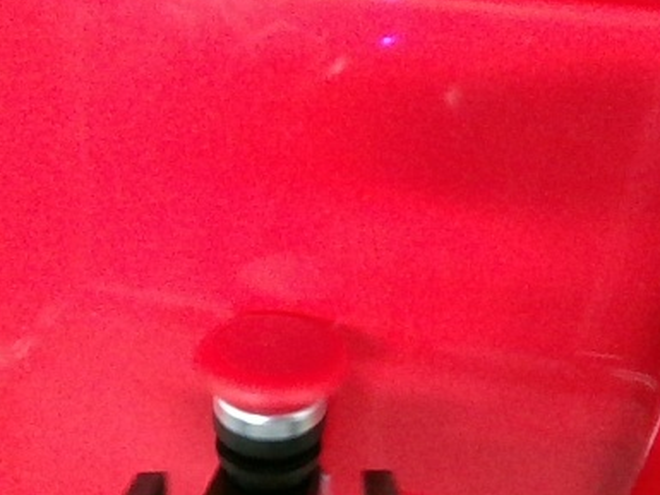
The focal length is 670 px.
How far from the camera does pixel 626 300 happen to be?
0.16 meters

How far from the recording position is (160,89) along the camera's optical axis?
6.11 inches

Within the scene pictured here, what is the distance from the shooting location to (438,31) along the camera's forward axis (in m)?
0.14

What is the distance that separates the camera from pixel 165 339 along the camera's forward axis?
0.602 ft

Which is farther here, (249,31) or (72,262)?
(72,262)

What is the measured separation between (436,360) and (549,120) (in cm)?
6.7

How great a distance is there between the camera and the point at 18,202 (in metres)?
0.17

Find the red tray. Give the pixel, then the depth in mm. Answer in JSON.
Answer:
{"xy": [268, 124], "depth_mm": 156}

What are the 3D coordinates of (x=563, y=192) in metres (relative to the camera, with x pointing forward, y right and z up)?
(0.155, 0.053, 0.012)

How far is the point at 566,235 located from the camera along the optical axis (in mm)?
159

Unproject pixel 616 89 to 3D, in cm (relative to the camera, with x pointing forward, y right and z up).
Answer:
(14.5, 6.1, 3.3)

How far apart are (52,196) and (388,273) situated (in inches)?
3.48

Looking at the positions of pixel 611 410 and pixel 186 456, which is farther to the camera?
pixel 186 456

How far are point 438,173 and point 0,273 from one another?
0.12 meters

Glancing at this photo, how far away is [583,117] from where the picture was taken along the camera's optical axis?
0.485 ft

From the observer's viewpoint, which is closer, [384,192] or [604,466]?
[384,192]

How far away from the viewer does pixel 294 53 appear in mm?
149

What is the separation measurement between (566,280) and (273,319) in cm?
7.4
